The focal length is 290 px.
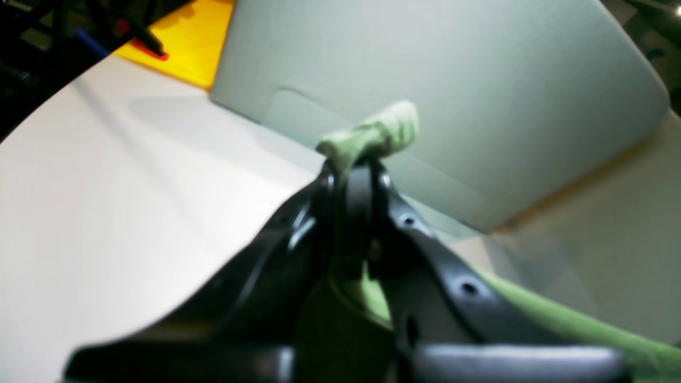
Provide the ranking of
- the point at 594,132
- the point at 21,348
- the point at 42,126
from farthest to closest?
the point at 594,132, the point at 42,126, the point at 21,348

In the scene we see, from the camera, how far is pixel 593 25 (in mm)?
398

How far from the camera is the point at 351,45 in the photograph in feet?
1.49

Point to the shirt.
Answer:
(372, 136)

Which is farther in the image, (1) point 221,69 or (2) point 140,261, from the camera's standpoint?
(1) point 221,69

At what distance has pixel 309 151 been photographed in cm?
61.1

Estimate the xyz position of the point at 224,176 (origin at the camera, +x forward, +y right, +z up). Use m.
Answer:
(0.464, -0.195, 0.028)

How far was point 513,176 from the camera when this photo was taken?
619 millimetres

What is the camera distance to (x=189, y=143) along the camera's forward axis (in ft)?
1.54

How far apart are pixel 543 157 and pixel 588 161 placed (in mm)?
93

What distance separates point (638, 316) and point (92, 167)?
972mm

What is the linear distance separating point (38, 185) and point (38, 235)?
0.223ft

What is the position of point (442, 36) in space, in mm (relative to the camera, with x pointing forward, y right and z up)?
(429, 144, 236)

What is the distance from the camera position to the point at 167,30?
0.63m

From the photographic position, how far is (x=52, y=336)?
0.26 meters

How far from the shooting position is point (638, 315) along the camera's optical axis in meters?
0.56

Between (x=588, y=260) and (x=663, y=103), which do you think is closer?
(x=663, y=103)

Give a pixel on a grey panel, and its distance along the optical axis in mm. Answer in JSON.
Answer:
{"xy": [426, 69], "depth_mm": 469}

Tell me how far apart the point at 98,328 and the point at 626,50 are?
75.1cm
